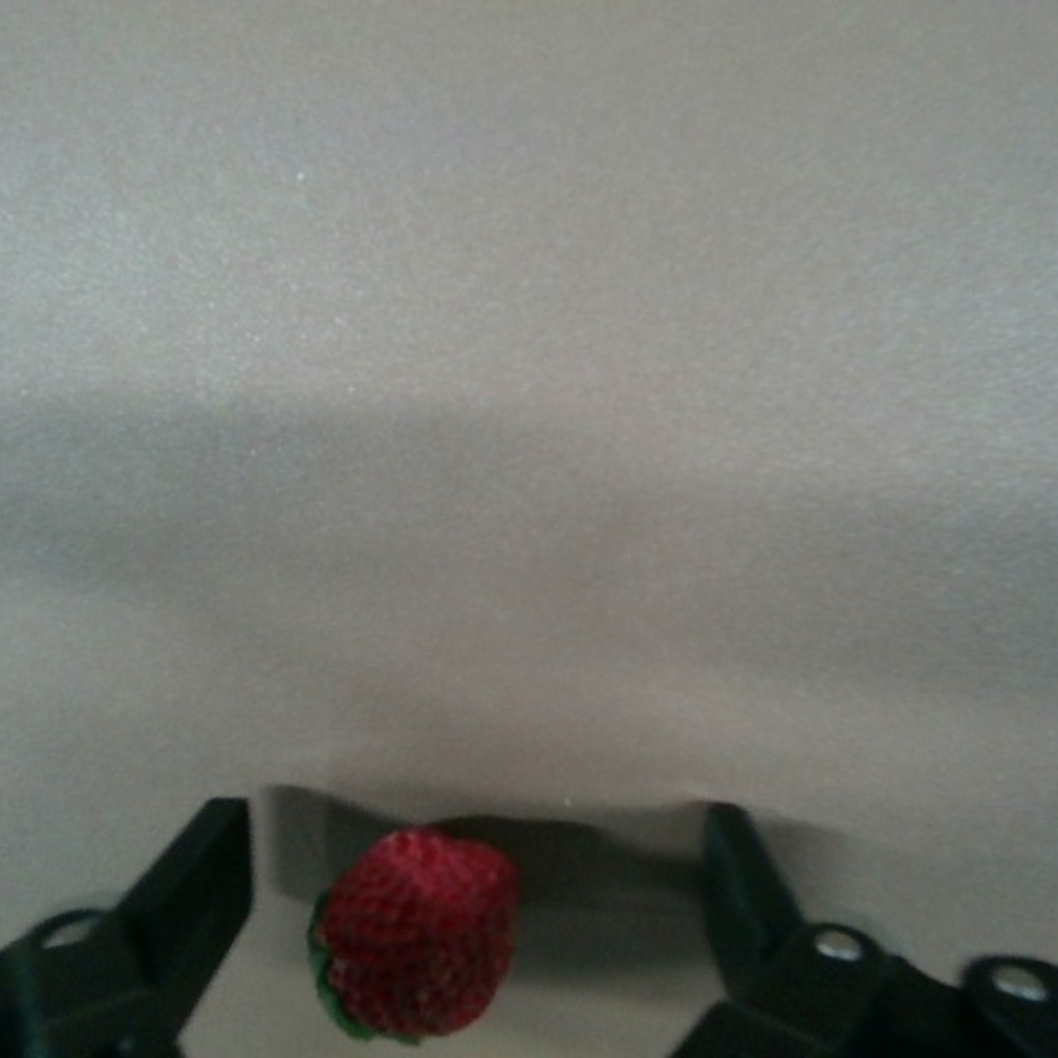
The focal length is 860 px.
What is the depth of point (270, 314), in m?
0.14
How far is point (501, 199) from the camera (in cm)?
13.2
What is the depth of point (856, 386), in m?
0.13
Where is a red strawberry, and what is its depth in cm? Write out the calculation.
Pixel: (413, 926)
Edges: (312, 925), (511, 943)
Apparent span = sqrt((511 - 312)^2 + (943 - 925)^2) = 200 px
Real span: about 3.1 cm
Depth = focal length * real span / apparent span = 860 * 3.1 / 200 = 13.3 cm
